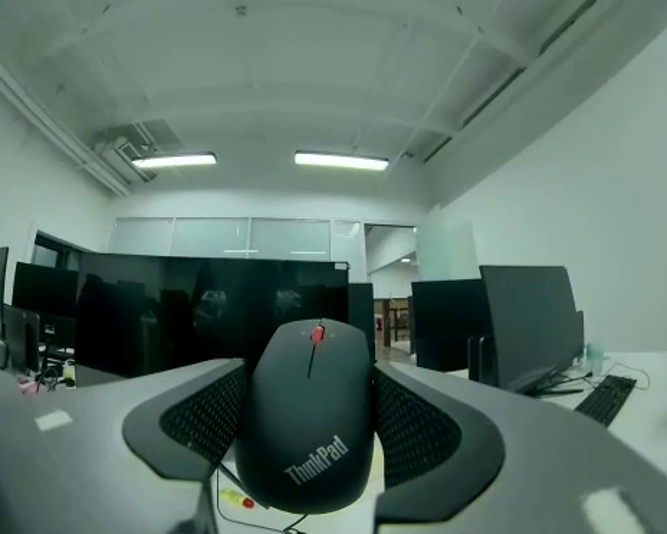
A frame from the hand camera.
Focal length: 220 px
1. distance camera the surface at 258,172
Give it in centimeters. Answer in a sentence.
Measured from the camera, the surface at 258,172 is 302.1 centimeters away.
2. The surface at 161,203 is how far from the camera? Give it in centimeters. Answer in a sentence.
The surface at 161,203 appears at a camera distance of 264.8 centimeters.
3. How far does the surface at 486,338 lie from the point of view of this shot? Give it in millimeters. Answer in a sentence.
The estimated depth of the surface at 486,338 from the camera is 609 millimeters.
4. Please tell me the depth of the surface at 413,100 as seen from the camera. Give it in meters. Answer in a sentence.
The range from the camera to the surface at 413,100 is 2.276 meters.
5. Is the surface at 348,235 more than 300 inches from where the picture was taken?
No.
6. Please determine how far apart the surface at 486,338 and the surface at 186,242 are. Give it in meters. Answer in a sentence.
Measured in 3D, the distance from the surface at 486,338 to the surface at 186,242 is 3.353 meters.
